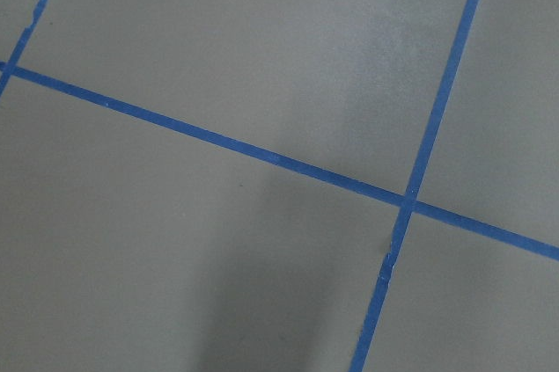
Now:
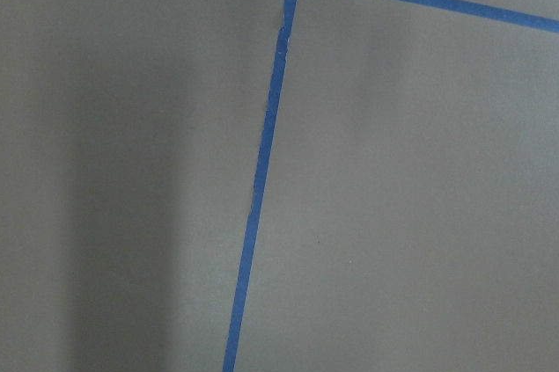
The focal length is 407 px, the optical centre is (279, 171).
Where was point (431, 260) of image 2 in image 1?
out of view
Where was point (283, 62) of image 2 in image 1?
[385, 287]
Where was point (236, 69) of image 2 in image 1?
[336, 285]
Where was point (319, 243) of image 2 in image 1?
out of view
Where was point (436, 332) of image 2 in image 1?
out of view
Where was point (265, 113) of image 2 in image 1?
[359, 337]
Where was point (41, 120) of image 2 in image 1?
[143, 301]
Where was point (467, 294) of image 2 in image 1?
out of view
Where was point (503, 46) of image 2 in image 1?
out of view
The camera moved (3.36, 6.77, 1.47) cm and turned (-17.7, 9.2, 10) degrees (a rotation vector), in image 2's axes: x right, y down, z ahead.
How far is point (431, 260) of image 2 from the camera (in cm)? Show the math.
In image 1: out of view, so can't triangulate
Depth ≈ 37.0 cm
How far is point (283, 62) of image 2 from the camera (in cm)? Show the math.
In image 1: (385, 287)
Lens distortion: small
With the camera's turn undone = (385, 287) rotated by (17.7, -9.2, -10) degrees = (322, 144)
Disparity in y = 144 − 62 = 82 px
Pixels from centre = 144 − 171 = -27 px
Depth = (focal length × move down − pixels from centre × move ahead) / disparity = (407 × 6.77 − (-27) × 1.47) / 82 = (2755.39 − (-39.69)) / 82 = 2795.08 / 82 = 34.1 cm
